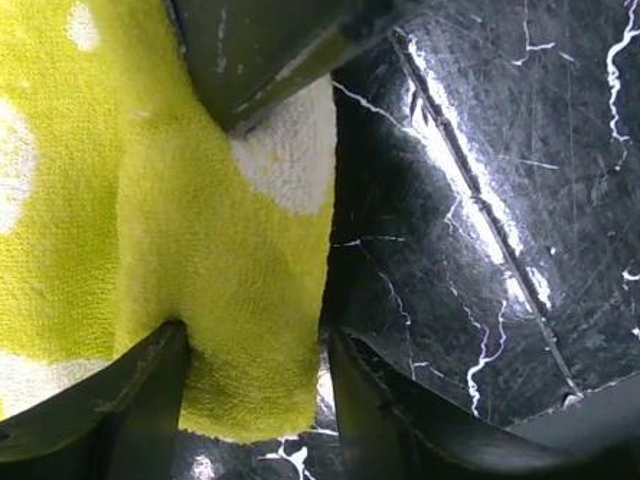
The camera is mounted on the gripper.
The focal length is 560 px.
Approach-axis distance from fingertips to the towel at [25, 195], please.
2.6 centimeters
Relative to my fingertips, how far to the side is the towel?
left 6.0 centimeters
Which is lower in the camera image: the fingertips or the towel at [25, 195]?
the fingertips
